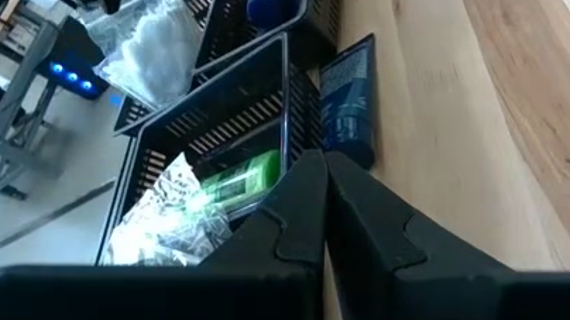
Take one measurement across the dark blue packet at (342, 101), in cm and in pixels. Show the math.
Real size ≈ 3.2 cm
Edges: (322, 101), (374, 101)
Size in pixels = 374 − 322 = 52 px
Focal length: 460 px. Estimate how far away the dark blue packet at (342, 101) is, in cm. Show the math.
Distance = focal length × real size / size in pixels = 460 × 3.2 / 52 = 28.3 cm
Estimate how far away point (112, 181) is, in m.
2.644
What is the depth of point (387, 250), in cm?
6.2
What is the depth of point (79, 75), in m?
3.499
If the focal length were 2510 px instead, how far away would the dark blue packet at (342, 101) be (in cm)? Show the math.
Distance = focal length × real size / size in pixels = 2510 × 3.2 / 52 = 154.5 cm
